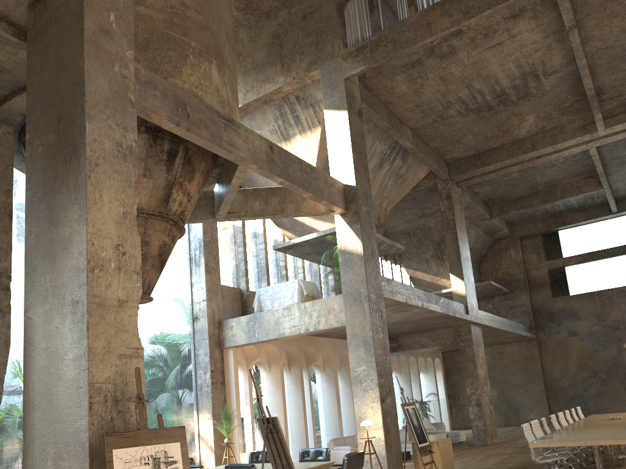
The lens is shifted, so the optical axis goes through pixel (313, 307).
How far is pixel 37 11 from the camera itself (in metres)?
6.07

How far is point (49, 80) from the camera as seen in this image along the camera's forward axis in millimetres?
5752

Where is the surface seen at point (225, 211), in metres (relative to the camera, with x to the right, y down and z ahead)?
(-1.78, -1.95, 10.95)

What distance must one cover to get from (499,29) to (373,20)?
274cm

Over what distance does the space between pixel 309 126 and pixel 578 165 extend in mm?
11271

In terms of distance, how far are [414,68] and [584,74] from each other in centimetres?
404

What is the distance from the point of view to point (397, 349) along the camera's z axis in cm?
1854

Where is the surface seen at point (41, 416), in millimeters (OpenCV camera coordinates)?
(-2611, 1049, 5162)

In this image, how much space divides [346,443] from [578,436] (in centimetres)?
788

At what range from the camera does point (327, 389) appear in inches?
695

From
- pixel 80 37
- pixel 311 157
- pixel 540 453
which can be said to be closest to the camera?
pixel 80 37

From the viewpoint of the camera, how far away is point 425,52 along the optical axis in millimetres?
12319

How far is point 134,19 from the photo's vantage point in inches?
311

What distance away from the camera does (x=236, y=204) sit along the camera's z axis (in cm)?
1142

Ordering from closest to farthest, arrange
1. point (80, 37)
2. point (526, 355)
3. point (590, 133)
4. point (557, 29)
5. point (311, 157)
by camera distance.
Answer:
point (80, 37) → point (557, 29) → point (311, 157) → point (590, 133) → point (526, 355)

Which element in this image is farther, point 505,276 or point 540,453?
point 505,276

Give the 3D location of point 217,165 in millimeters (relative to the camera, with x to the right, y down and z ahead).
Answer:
(-1824, -2726, 10311)

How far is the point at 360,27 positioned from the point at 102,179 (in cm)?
926

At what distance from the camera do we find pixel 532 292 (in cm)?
2532

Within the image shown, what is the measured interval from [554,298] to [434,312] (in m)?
12.9

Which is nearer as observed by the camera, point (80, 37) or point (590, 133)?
point (80, 37)

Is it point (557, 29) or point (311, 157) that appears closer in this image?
point (557, 29)

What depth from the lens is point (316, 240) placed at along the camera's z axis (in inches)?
587
